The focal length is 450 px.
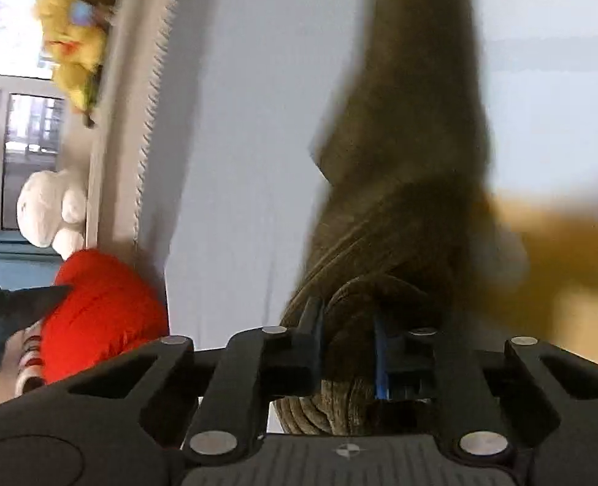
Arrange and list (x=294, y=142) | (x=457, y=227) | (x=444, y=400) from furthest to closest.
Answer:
(x=294, y=142) > (x=457, y=227) > (x=444, y=400)

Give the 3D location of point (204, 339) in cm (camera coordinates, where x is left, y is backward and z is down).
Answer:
(12.8, -60.2, 13.0)

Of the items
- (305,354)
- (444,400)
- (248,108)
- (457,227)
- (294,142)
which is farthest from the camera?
(248,108)

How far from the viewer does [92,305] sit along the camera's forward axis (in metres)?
0.714

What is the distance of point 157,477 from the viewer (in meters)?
0.053

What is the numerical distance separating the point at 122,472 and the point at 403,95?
0.165 meters

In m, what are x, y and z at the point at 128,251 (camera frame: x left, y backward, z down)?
(0.364, -0.937, 0.023)

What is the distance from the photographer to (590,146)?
0.141 m

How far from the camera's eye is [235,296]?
50.0 centimetres

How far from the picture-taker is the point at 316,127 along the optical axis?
0.335 m

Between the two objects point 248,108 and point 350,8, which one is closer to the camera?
point 350,8

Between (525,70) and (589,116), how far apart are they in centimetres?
3.9

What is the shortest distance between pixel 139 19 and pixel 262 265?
31.90 inches

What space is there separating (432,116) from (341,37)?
0.543 feet

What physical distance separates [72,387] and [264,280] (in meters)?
0.348

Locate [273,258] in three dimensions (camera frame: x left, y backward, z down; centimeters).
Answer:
(2.3, -40.8, 1.3)

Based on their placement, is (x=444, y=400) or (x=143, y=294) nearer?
(x=444, y=400)

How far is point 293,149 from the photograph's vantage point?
37.4 centimetres

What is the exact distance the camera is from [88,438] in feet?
0.191

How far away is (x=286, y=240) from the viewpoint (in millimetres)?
383

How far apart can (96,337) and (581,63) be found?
714 millimetres

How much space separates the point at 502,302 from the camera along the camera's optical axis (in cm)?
17.9
